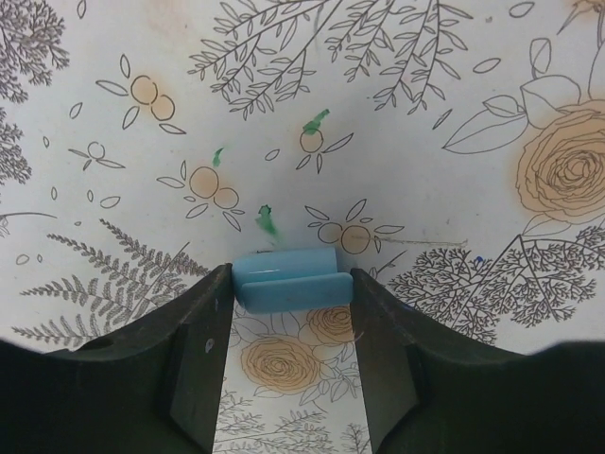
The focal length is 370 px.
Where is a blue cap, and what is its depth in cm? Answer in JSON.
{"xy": [301, 279], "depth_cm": 13.2}
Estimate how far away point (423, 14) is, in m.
0.104
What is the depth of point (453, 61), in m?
0.109
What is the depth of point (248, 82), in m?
0.119
